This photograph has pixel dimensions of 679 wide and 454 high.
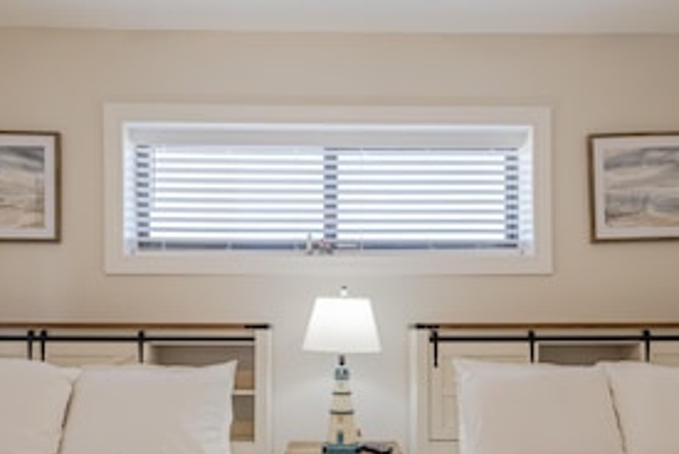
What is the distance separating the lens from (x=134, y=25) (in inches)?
139

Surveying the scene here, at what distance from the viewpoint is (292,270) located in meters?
3.44

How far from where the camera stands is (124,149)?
3.51m

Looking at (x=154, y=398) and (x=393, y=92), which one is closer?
(x=154, y=398)

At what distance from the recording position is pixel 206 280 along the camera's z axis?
343 cm

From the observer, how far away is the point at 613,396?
114 inches

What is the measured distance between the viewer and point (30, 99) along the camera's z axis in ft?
11.6

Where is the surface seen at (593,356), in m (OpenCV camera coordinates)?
(1.17, 0.60, 3.43)

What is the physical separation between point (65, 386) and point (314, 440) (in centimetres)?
112

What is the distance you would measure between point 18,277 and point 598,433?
257 cm

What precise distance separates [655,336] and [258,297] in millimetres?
1761

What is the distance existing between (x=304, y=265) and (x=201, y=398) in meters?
0.85

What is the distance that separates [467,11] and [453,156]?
65cm

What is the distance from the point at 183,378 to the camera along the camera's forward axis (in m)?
2.88

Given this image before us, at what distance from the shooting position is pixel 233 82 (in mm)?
3542

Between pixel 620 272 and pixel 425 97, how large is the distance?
3.95 ft

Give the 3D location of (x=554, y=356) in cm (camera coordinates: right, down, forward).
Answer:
(98, 60, 339)

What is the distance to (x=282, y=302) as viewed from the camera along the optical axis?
11.2ft

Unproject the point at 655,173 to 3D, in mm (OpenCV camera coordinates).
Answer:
(1447, -226, 3538)

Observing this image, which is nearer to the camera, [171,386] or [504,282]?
[171,386]

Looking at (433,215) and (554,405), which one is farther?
(433,215)
